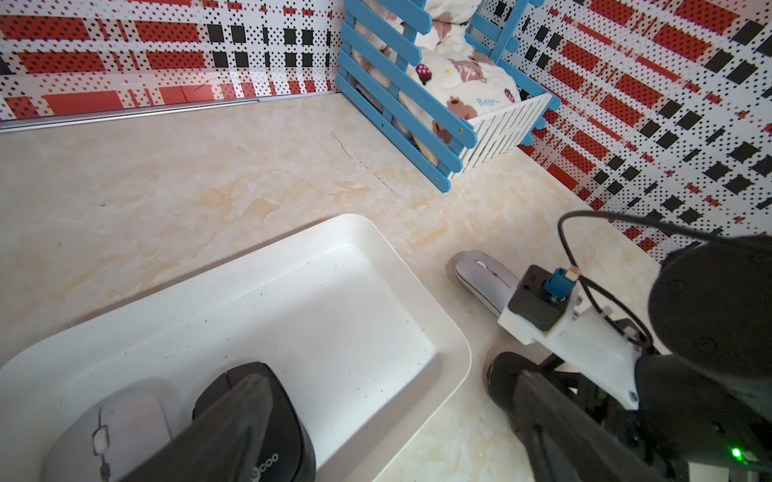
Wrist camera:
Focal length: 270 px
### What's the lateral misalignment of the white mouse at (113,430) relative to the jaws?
left: 16.9 cm

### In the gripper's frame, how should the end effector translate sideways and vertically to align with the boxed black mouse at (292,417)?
left: 6.6 cm; down: 9.9 cm

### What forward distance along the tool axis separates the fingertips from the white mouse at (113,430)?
3.5 cm

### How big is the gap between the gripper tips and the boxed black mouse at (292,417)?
13.0 cm

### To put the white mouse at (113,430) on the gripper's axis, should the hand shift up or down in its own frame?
down

